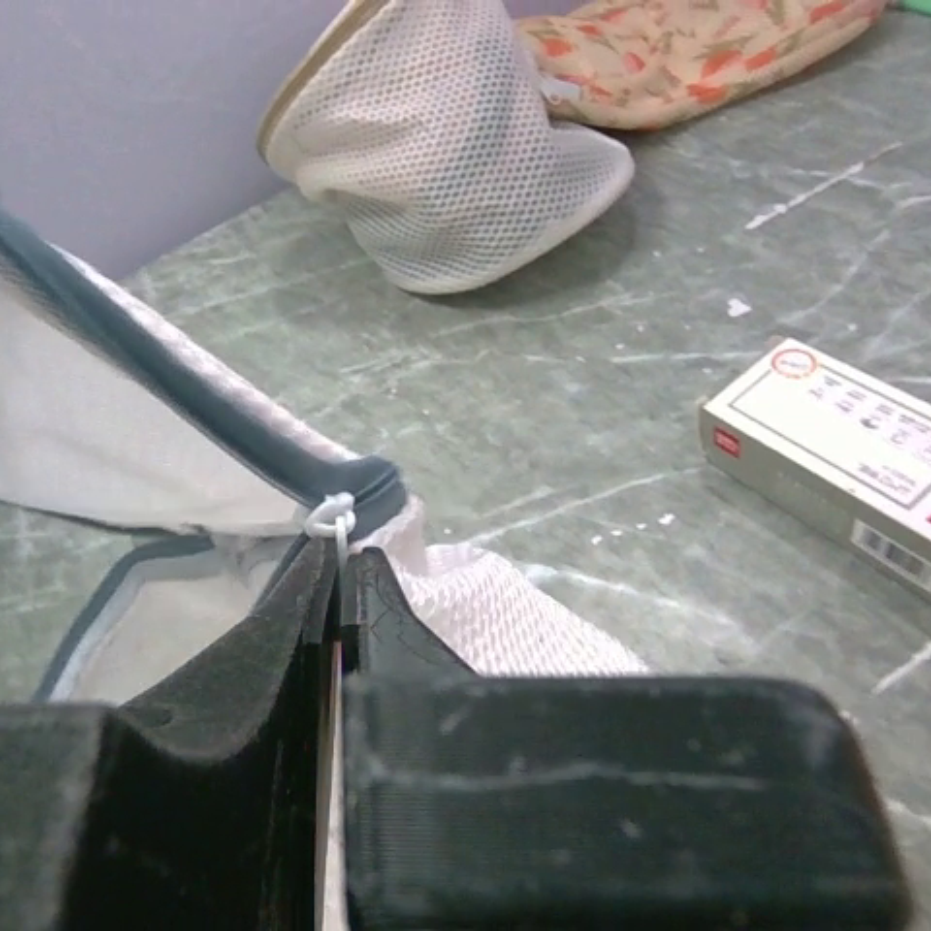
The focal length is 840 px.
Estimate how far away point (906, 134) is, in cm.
47.4
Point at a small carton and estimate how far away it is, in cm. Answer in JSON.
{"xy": [883, 466], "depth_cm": 30.8}
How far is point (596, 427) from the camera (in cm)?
40.3
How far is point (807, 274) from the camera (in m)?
0.427
